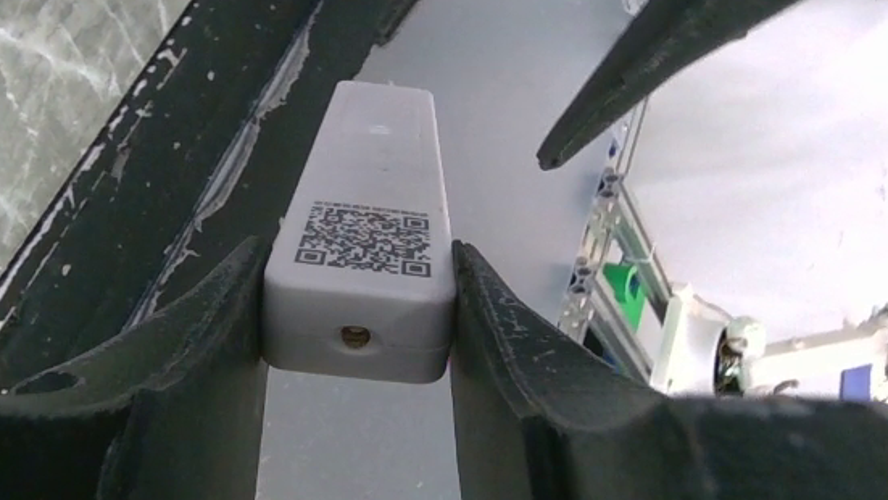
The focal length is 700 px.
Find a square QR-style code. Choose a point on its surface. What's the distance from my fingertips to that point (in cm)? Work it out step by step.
Where the fingertips would meet: pixel (366, 255), depth ≈ 14.9 cm
Square QR-style code: pixel (360, 237), depth ≈ 13.7 cm
Ahead = object depth - fingertip depth = 13.7 - 14.9 = -1.2 cm
Right of the fingertips ≈ -0.1 cm
Down from the fingertips ≈ -0.5 cm
Straight-line distance = √(ahead² + right² + down²) = √((-1.2)² + (-0.1)² + (-0.5)²) = 1.3 cm
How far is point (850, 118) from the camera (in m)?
1.216
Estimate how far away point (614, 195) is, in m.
0.777
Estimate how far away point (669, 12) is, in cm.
15.9
